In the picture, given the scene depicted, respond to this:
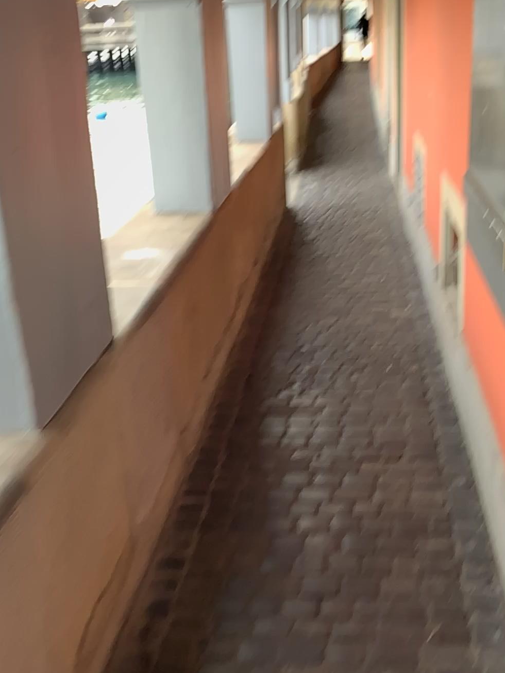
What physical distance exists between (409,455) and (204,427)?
0.79 meters

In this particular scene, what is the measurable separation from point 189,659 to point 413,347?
7.07 feet

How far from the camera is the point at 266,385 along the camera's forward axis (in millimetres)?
3566

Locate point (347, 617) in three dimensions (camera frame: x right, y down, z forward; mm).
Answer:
(246, 727, 2176)

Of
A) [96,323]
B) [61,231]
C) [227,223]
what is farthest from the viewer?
[227,223]

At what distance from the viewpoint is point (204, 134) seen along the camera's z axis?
140 inches

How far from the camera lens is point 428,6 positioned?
424 cm

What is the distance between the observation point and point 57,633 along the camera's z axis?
5.62 ft

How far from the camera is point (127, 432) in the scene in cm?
220

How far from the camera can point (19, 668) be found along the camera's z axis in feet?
4.98

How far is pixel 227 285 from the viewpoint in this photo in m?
3.83

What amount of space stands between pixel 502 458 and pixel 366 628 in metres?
0.60

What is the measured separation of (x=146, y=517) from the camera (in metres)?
2.39

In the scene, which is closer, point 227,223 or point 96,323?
point 96,323

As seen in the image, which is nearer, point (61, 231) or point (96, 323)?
point (61, 231)

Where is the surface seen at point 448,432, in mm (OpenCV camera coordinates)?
(722, 352, 3075)

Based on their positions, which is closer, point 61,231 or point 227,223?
point 61,231

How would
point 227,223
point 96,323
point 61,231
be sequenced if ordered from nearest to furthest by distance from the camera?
point 61,231, point 96,323, point 227,223

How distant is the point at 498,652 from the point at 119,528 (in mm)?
967

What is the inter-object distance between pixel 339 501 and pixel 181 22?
2.09m

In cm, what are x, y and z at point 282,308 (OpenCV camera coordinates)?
(16, -15, 450)

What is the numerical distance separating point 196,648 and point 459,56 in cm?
308

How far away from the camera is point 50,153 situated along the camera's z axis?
1.80 metres
